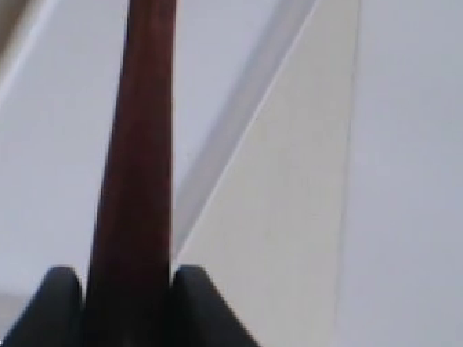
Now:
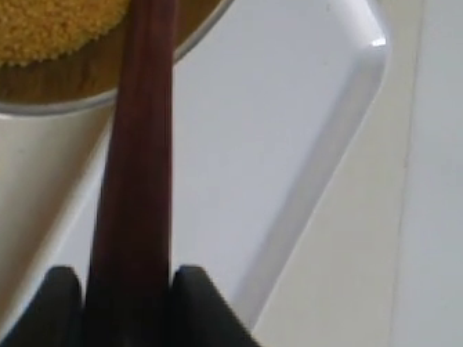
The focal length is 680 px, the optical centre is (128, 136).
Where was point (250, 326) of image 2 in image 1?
[191, 226]
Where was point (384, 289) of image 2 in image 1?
[333, 203]
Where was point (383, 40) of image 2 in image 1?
out of view
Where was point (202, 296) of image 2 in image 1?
on the gripper
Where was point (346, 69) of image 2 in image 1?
out of view
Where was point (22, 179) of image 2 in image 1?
out of view
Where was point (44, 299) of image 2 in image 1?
on the gripper
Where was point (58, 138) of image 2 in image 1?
out of view
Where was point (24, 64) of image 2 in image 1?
out of view
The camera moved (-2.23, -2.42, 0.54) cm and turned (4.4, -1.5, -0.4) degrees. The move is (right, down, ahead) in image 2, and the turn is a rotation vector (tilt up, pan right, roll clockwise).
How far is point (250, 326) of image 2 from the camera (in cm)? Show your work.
Same point in image 1: (191, 226)
Lens distortion: small
With the camera's turn undone = (191, 226) rotated by (-4.4, 1.5, 0.4) degrees = (209, 281)
Shift in y = 281 - 326 = -45 px
Pixels from centre = 281 - 136 = 145 px
Depth = (focal length × move down - pixels from centre × move ahead) / shift = (680 × (-2.42) - 145 × 0.54) / (-45) = (-1645.6 - 78.3) / (-45) = -1723.9 / (-45) = 38.3 cm
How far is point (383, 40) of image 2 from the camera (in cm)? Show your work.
Same point in image 1: out of view, so can't triangulate
Estimated depth ≈ 38.0 cm
